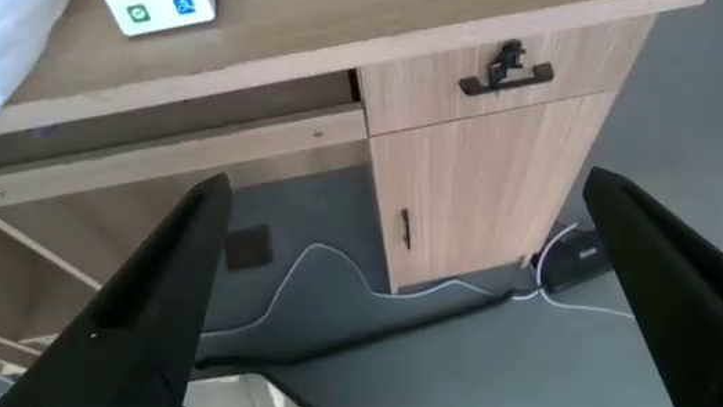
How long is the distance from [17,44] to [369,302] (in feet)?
2.559

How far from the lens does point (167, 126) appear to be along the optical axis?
1.716ft

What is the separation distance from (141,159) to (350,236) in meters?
0.634

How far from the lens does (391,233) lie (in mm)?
776

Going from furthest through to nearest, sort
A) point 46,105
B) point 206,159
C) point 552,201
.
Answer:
point 552,201 > point 206,159 > point 46,105

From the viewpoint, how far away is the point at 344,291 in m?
1.034

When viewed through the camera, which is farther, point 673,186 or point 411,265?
point 673,186

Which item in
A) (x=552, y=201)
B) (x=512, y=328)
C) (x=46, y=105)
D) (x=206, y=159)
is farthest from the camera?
(x=512, y=328)

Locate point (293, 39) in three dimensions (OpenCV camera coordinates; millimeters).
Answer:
(-67, -163, 450)

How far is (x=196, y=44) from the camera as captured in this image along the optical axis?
0.457 m

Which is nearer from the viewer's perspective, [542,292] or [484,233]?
[484,233]

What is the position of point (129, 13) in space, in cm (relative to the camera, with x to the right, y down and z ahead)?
(-22.8, -18.6, 44.4)

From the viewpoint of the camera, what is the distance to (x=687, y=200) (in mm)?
1127

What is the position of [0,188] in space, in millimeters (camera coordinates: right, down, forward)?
(-430, -17, 538)

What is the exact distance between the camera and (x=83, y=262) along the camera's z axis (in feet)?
2.529

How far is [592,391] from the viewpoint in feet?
2.966

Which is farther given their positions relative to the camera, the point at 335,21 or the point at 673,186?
the point at 673,186

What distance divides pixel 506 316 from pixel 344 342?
366 mm

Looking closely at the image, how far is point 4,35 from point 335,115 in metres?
0.315

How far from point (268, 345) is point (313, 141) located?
23.93 inches

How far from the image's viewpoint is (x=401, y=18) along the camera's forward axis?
453 millimetres

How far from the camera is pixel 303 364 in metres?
0.971

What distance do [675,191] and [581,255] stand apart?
0.381 metres
